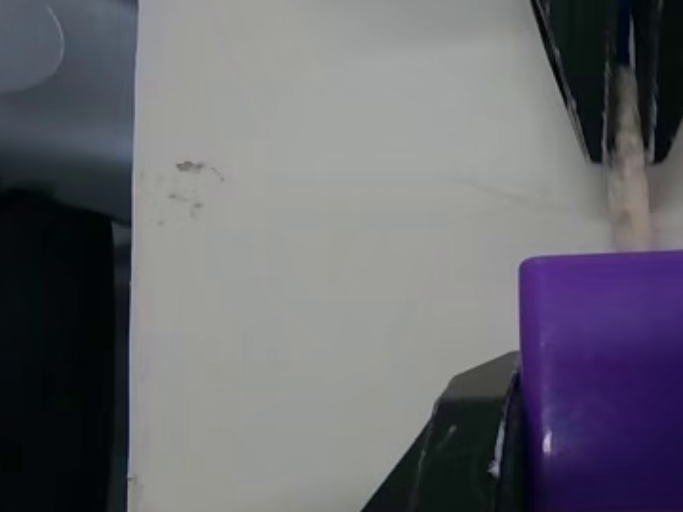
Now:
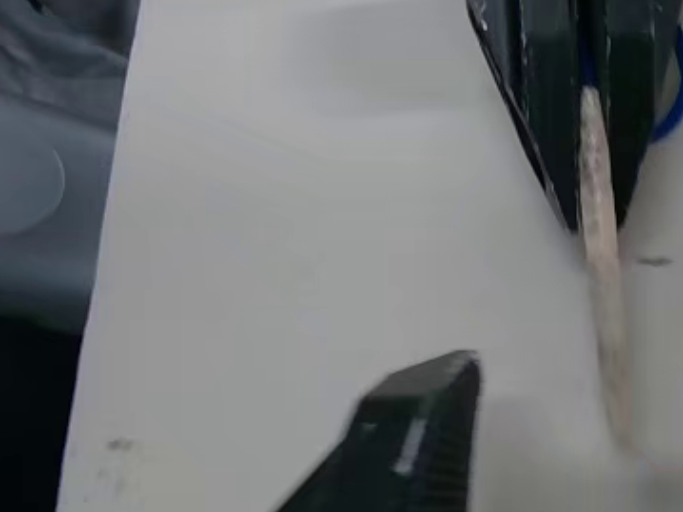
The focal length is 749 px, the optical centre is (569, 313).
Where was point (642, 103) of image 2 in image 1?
moved
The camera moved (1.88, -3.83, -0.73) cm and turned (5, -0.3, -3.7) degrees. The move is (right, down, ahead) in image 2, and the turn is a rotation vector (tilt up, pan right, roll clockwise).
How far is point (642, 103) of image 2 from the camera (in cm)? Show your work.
Match in image 1: it moved, so can't triangulate
Estimated depth ≈ 11.4 cm
